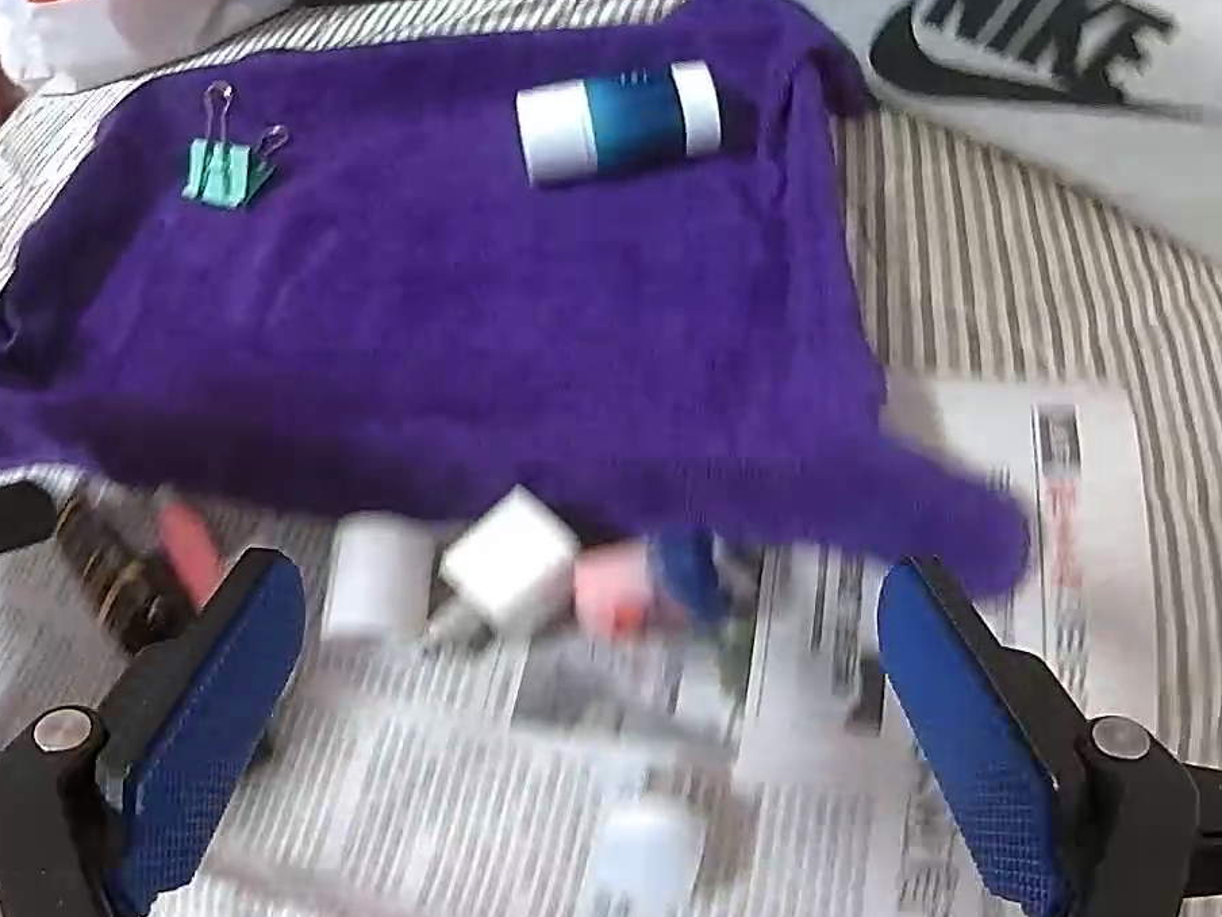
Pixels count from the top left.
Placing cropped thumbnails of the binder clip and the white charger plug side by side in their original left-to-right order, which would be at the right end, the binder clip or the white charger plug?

the white charger plug

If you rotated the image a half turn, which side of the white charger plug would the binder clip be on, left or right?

right

